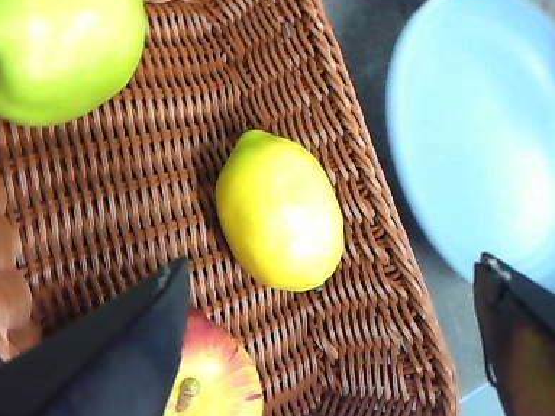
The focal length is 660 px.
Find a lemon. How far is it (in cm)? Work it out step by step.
Position in the image: (278, 209)
Opposite edges: (253, 129), (303, 289)
Size in the image = √((303 - 253)² + (289 - 129)²) = 168 px
Physical size ≈ 7.9 cm
Depth = focal length · physical size / size in the image = 660 · 7.9 / 168 = 31.0 cm
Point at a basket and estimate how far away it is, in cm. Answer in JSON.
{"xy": [367, 274], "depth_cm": 33.3}
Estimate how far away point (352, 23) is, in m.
0.447
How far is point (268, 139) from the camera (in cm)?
30.9
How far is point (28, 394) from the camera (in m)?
0.081
